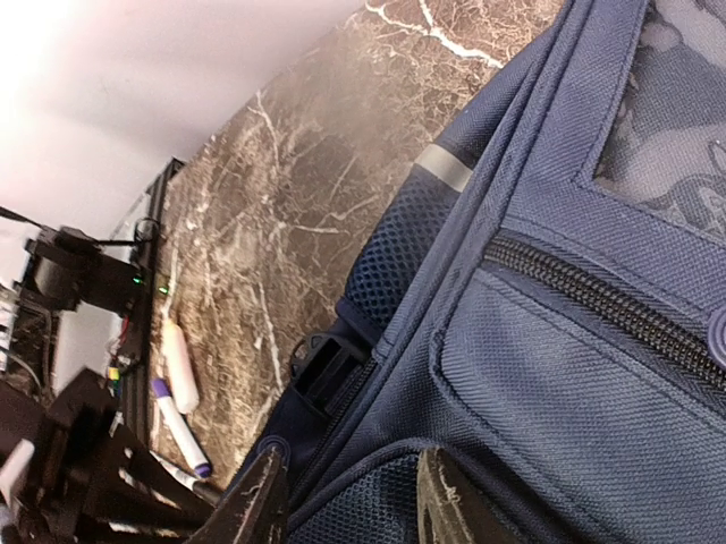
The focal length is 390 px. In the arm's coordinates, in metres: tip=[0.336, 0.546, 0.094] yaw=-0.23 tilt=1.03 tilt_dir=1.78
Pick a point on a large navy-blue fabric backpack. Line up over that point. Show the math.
Large navy-blue fabric backpack: at (520, 357)
Going straight down, the gripper lands at: (371, 467)
Gap right in the picture ≈ 0.046 m
Gap up in the picture ≈ 0.024 m
Picture right, in the arm's axes = (cos(yaw), sin(yaw)) = (cos(-0.23), sin(-0.23)) = (0.974, -0.228)
Picture up, in the arm's axes = (-sin(yaw), cos(yaw)) = (0.228, 0.974)
Move = gap right · picture right + gap up · picture up = 0.046 · (0.974, -0.228) + 0.024 · (0.228, 0.974) = (0.050, 0.013) m
Target = tip + move = (0.336, 0.546) + (0.050, 0.013) = (0.386, 0.559) m
Distance to move = √(0.050² + 0.013²) = 0.052 m
Lined up to begin with (within 0.02 m)? 0.052 ≥ 0.02, so no
